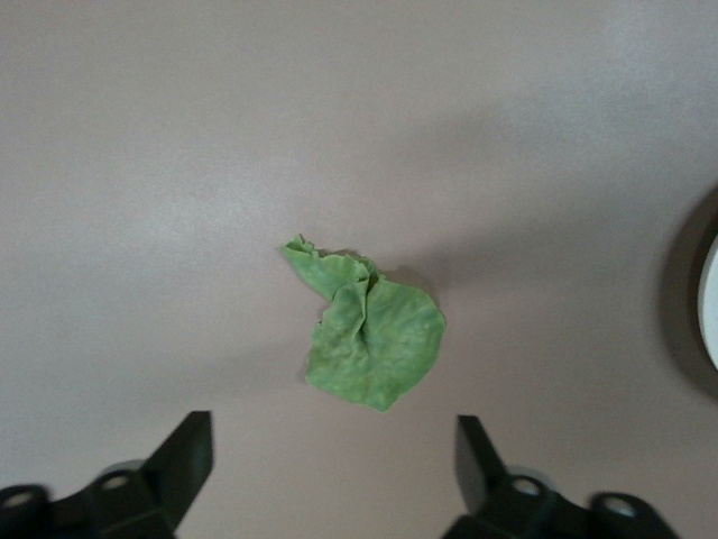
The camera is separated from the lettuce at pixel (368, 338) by 316 mm.
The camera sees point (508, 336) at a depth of 320 mm.
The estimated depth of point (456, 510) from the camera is 352 mm.
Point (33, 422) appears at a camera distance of 346 mm.
